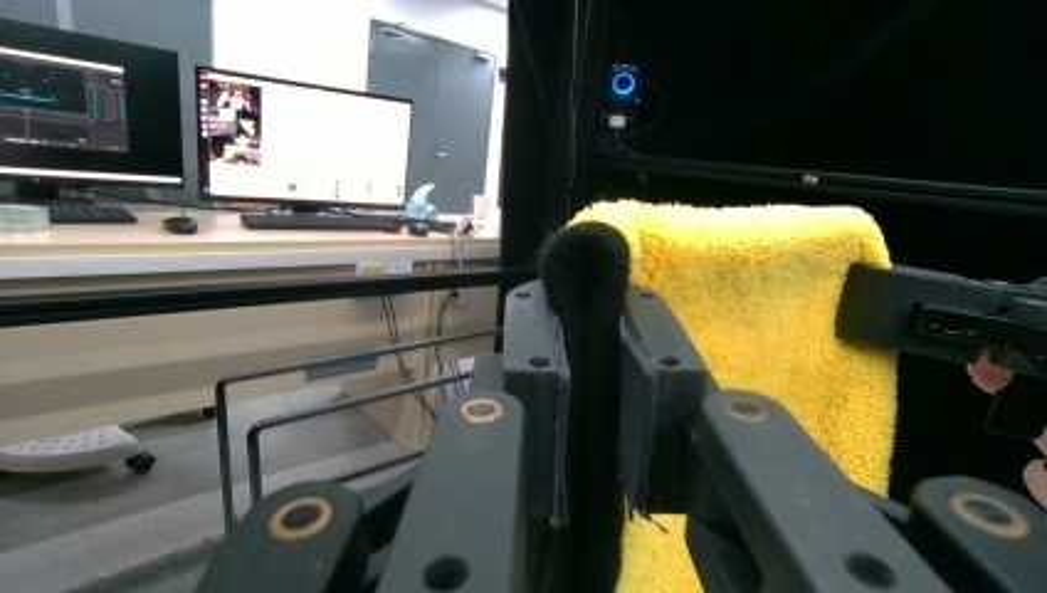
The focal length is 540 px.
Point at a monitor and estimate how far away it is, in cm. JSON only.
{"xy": [302, 142], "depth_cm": 161.0}
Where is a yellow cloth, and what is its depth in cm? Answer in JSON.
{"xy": [744, 265], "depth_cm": 15.8}
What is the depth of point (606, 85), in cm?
139.8
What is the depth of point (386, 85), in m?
4.909
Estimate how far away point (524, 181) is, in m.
1.454
